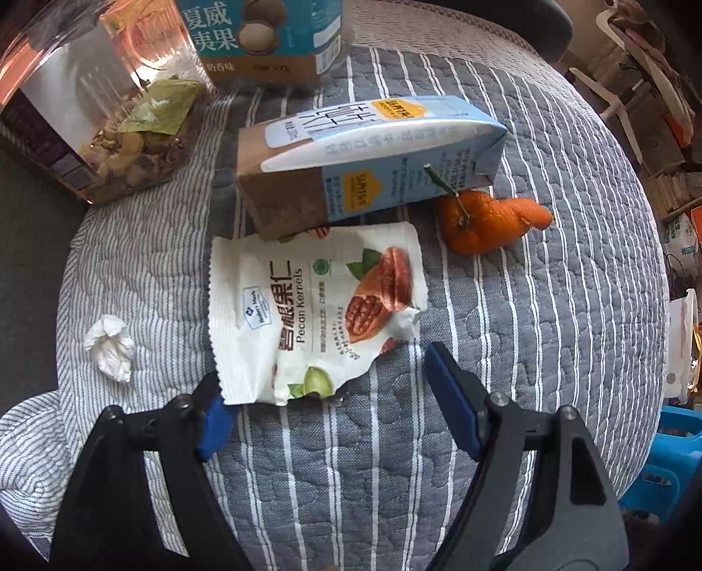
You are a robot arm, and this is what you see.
### Answer this for the image: the spot at pixel x=357, y=439 closer to the camera than the spot at pixel x=463, y=272? Return JSON.
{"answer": true}

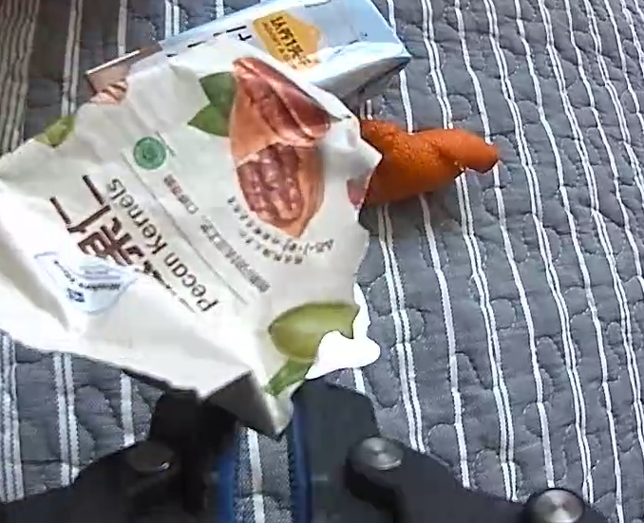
### Answer this for the image: the spot at pixel x=399, y=92 closer to the camera than the spot at pixel x=293, y=47? Return JSON.
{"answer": false}

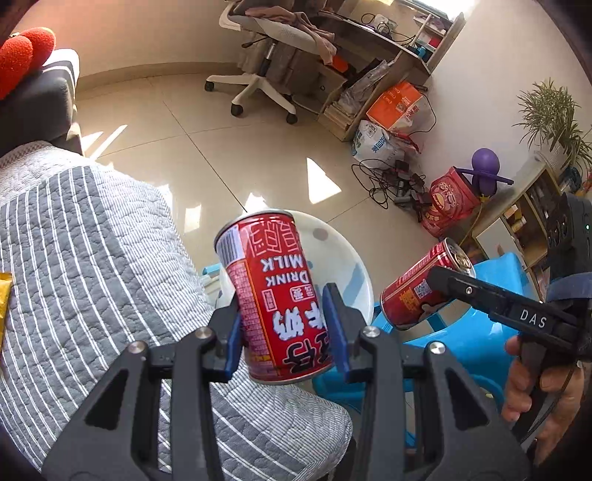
### Answer this for the image: the spot at pixel x=330, y=99 closer to the camera than the spot at pixel x=320, y=369? Return JSON.
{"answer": false}

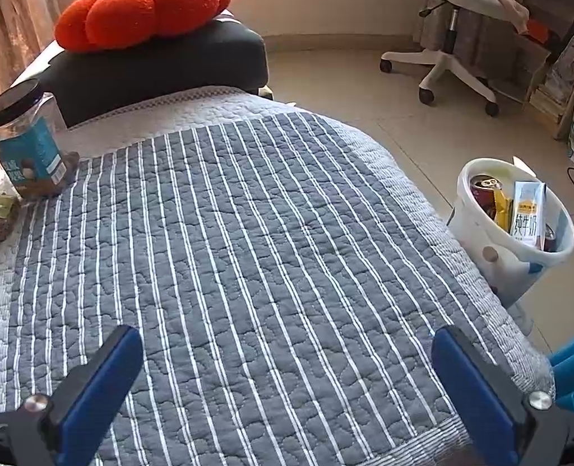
### Answer this for the image: the spot at pixel x=554, y=127 closer to the camera than the spot at pixel x=331, y=40? Return JSON.
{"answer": true}

